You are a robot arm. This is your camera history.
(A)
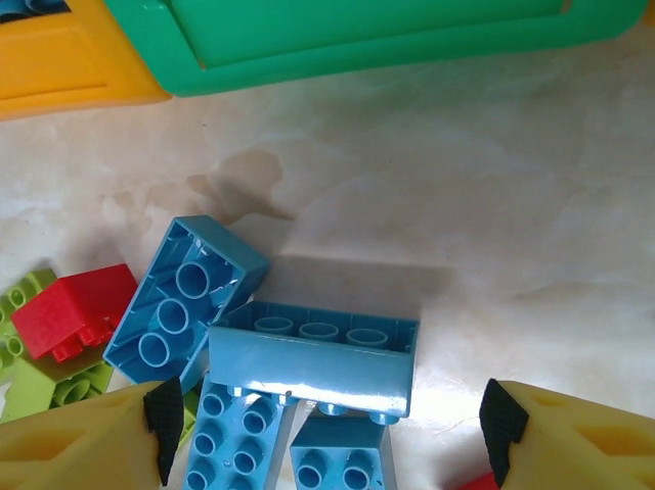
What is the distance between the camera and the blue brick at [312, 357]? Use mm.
118 mm
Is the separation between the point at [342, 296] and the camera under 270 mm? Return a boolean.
true
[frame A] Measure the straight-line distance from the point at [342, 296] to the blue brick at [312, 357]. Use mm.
33 mm
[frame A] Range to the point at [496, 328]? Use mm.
132 mm
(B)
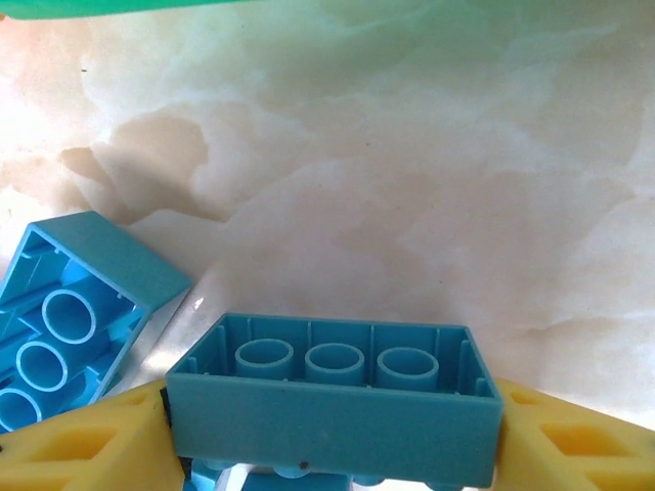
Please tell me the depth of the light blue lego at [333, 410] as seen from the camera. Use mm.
71 mm
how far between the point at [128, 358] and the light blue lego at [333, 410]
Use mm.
70 mm
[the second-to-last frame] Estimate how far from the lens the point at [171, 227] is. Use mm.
133 mm
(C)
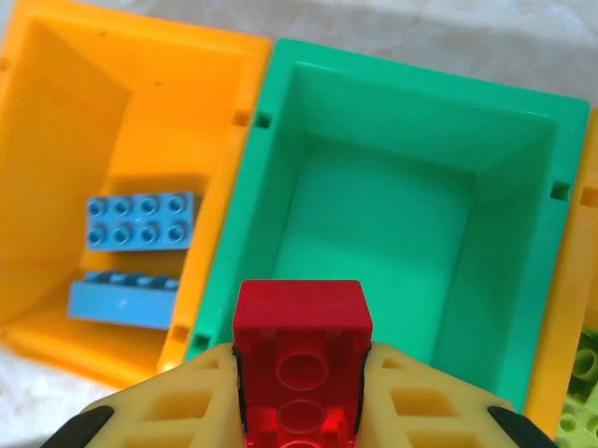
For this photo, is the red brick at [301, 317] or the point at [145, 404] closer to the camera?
the point at [145, 404]
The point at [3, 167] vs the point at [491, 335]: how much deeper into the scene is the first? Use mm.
27 mm
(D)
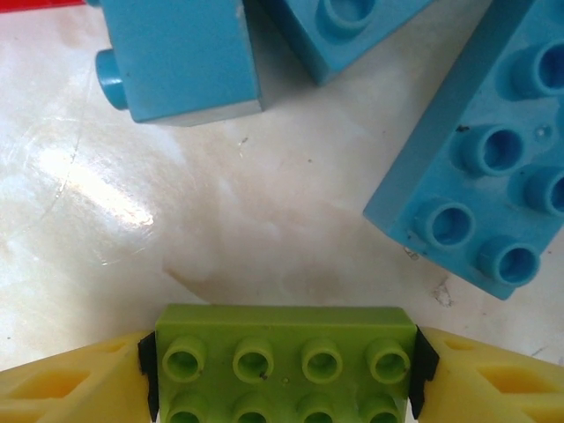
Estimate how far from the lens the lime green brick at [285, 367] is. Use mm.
84 mm
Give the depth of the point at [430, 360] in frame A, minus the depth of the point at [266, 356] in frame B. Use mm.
51 mm
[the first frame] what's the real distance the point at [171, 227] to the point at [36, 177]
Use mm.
93 mm
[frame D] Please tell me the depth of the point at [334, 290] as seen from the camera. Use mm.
90 mm
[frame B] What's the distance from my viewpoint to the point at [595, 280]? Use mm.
94 mm
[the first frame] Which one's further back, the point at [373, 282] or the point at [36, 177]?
the point at [36, 177]
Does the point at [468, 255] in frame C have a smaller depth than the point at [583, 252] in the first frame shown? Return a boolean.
false
